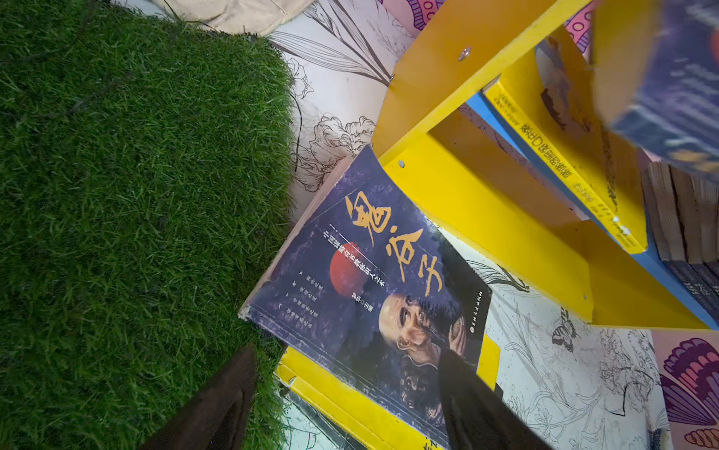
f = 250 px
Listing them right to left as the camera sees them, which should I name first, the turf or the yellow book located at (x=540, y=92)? the yellow book
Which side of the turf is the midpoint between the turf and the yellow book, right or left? right
